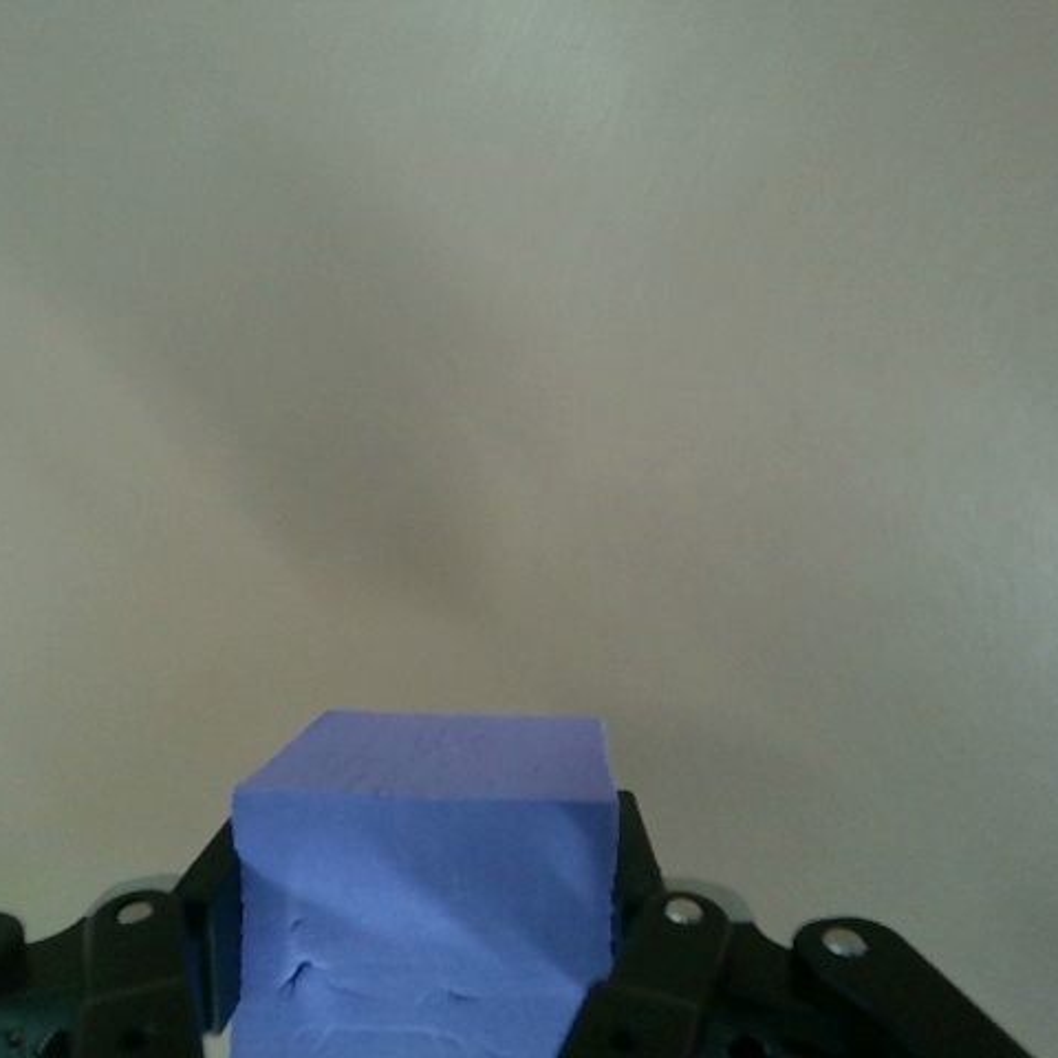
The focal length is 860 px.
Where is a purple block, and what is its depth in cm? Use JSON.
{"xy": [428, 858], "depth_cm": 12.6}
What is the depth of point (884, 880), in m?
0.30
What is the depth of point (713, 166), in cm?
25.0
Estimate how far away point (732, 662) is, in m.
0.29
